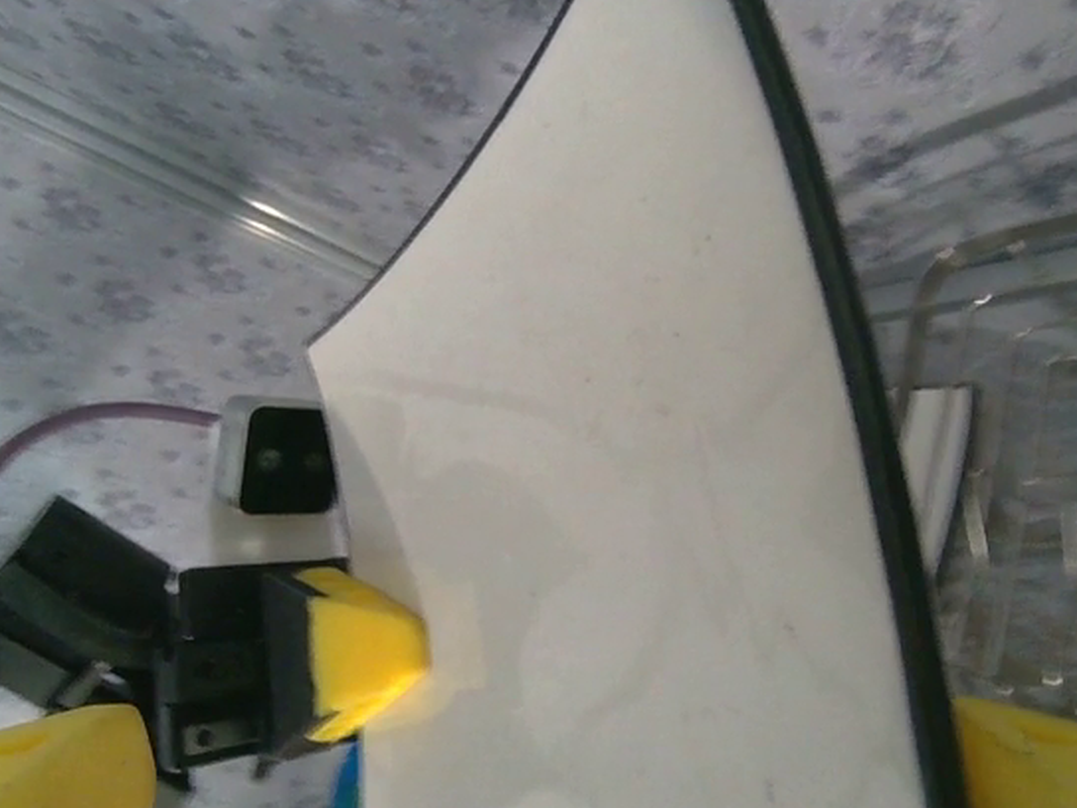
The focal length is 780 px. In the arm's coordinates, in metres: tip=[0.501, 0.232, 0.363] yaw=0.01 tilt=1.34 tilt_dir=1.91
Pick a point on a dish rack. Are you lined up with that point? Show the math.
Dish rack: at (1046, 573)
Going straight down, the gripper lands: right of the image
Offset right in the image ≈ -0.033 m
Offset up in the image ≈ 0.159 m
Image right, in the arm's axes = (cos(yaw), sin(yaw)) = (cos(0.01), sin(0.01)) = (1.000, 0.010)
Image up, in the arm's axes = (-sin(yaw), cos(yaw)) = (-0.010, 1.000)
Move = offset right × image right + offset up × image up = -0.033 × (1.000, 0.010) + 0.159 × (-0.010, 1.000) = (-0.035, 0.159) m
Target = tip + move = (0.501, 0.232) + (-0.035, 0.159) = (0.466, 0.391) m
Distance to move = √((-0.035)² + 0.159²) = 0.163 m
Lined up (within 0.02 m)? 0.163 ≥ 0.02, so no
